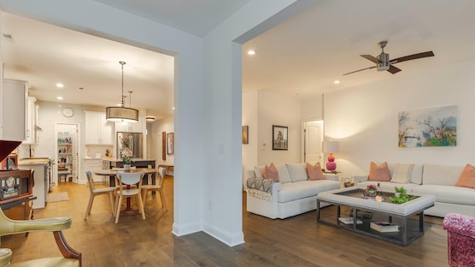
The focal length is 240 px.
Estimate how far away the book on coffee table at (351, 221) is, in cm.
369.1
